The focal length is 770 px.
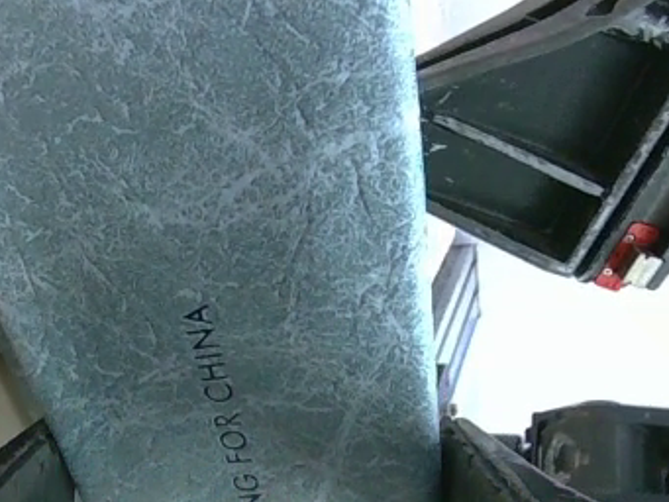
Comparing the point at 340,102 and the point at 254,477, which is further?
the point at 254,477

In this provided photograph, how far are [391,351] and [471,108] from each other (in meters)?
0.107

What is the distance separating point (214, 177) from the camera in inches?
4.11

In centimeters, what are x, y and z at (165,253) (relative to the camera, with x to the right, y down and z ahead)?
(-2.4, 0.0, 10.9)

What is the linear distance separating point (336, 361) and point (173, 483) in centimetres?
3.8

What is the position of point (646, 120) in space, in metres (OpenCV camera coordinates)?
(0.075, -0.031, 0.198)

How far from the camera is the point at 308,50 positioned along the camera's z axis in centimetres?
9.8

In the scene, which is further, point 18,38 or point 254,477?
point 254,477

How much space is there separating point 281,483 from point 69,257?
0.174 ft

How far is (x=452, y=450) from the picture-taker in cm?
13.6

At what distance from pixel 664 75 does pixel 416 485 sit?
12.3 centimetres

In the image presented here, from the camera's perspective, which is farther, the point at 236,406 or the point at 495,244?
the point at 495,244

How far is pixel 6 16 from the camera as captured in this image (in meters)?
0.094

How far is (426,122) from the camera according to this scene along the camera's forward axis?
209 millimetres

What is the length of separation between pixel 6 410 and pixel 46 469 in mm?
39

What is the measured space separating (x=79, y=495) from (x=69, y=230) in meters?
0.055

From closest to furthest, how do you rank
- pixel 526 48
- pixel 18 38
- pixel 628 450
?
pixel 18 38 → pixel 526 48 → pixel 628 450

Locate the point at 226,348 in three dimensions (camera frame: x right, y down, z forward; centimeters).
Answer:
(-1.7, 1.5, 11.7)

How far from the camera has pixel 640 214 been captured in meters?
0.202

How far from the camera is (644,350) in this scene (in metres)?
0.741

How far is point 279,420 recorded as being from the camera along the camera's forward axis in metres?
0.123

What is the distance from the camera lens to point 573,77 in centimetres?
20.4

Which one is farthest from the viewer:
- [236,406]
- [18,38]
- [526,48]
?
[526,48]
